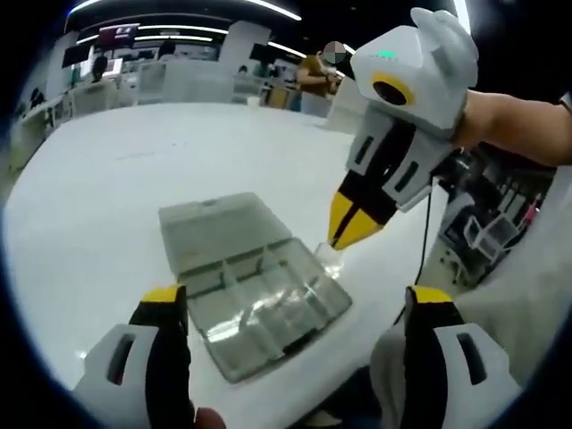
pixel (214, 177) vs pixel (410, 240) nearer camera: Pixel (214, 177).
distance from the white table near (134, 170) to pixel (224, 215): 0.257 metres.
line length pixel (287, 164) to pixel (214, 177): 0.220 metres.
